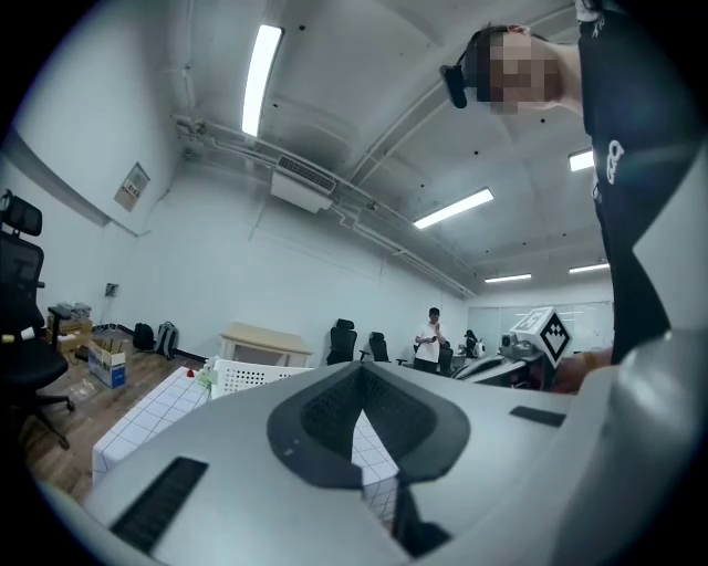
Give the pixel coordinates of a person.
(433, 338)

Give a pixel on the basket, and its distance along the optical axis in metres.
(249, 378), 0.4 m

